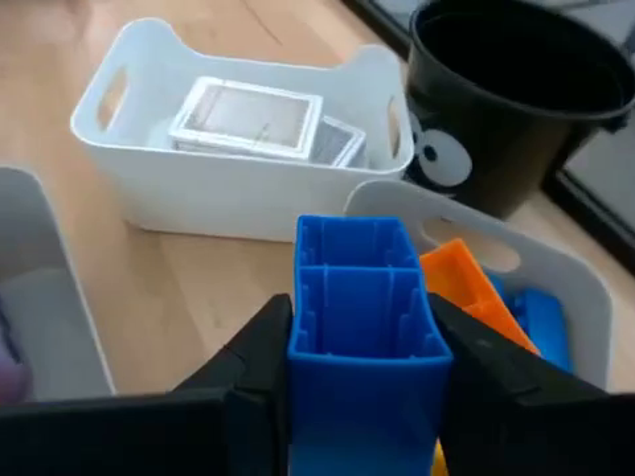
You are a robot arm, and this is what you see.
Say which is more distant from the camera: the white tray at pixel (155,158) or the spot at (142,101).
the spot at (142,101)

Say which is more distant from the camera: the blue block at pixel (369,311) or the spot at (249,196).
the spot at (249,196)

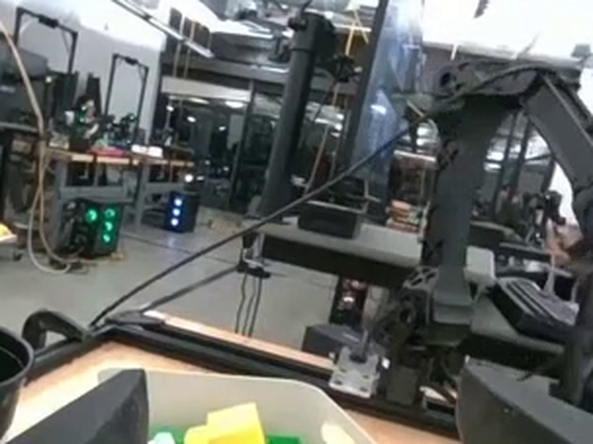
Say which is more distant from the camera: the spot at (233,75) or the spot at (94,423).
the spot at (233,75)

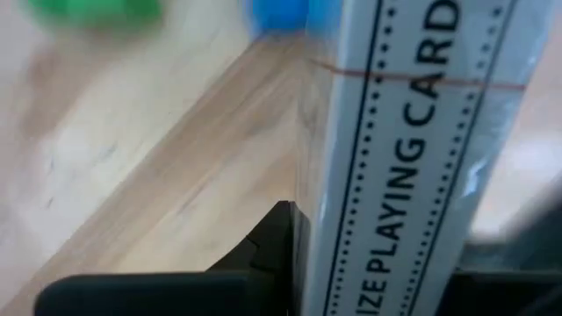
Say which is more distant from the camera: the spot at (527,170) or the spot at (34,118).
the spot at (527,170)

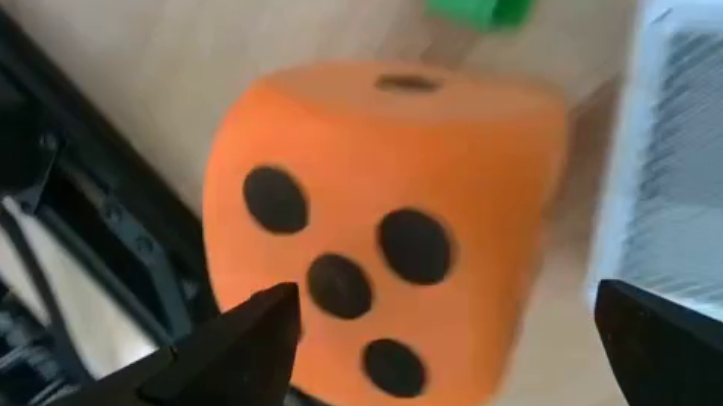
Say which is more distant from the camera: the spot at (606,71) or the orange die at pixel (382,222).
the spot at (606,71)

